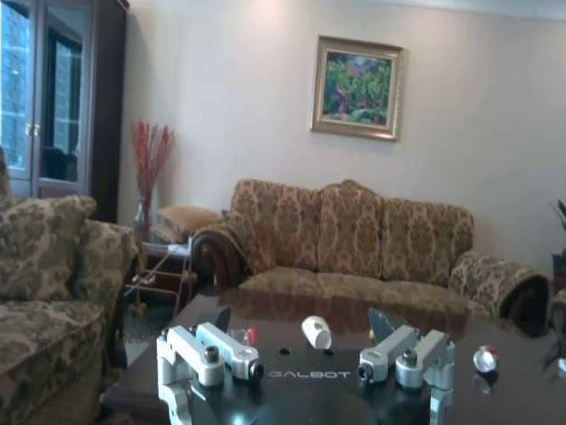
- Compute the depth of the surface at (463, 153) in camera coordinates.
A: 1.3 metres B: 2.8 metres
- B: 2.8 metres
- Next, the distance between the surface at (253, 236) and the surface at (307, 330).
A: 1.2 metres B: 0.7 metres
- A: 1.2 metres
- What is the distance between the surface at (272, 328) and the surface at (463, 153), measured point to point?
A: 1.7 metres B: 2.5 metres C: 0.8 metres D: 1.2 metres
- B: 2.5 metres
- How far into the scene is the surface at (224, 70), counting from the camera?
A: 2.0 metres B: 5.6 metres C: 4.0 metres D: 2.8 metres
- D: 2.8 metres
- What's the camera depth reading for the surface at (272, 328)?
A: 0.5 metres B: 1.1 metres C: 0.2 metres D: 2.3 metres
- B: 1.1 metres
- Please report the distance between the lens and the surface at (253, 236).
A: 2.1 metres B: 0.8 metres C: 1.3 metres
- A: 2.1 metres
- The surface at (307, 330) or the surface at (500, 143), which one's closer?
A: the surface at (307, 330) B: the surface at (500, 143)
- A: the surface at (307, 330)
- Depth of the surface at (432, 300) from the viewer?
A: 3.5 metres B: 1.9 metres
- B: 1.9 metres
